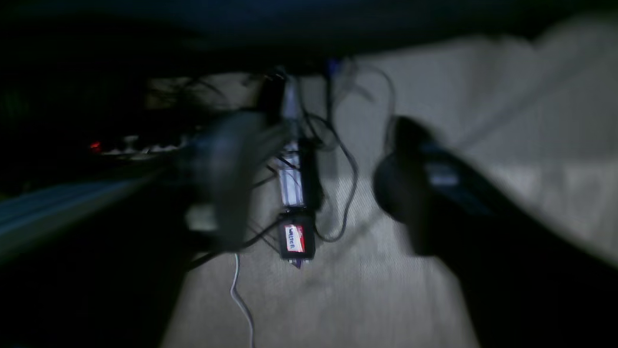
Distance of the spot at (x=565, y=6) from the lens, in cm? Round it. Approximately 14 cm.
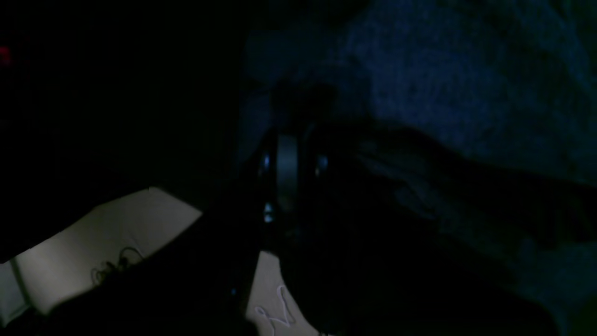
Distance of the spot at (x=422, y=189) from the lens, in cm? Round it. Approximately 12 cm.
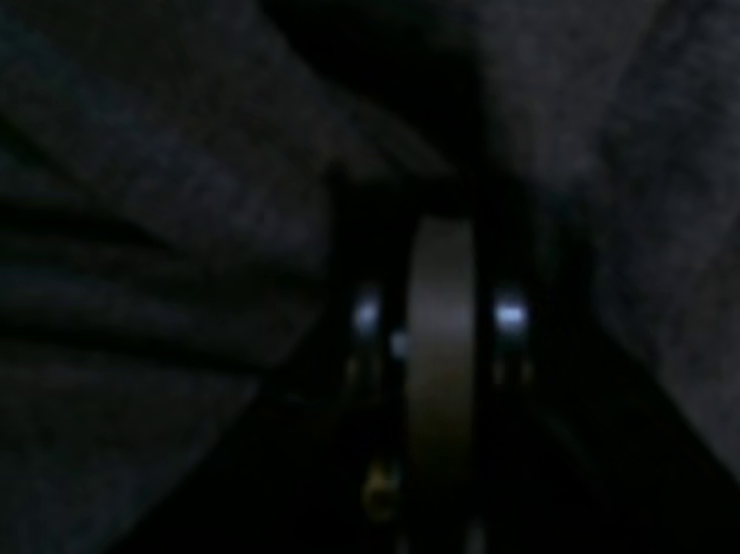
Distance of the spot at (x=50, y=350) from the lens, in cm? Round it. Approximately 11 cm.
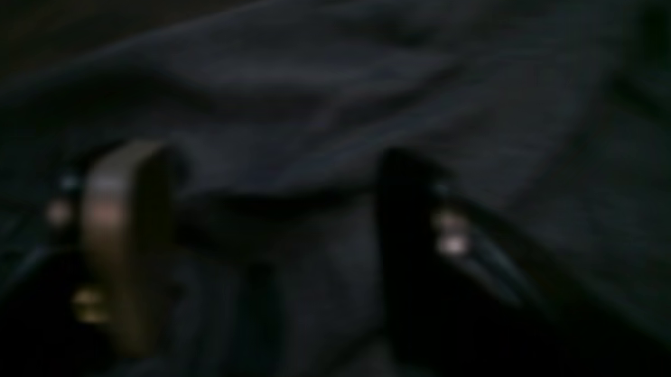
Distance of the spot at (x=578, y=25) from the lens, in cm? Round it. Approximately 19 cm.
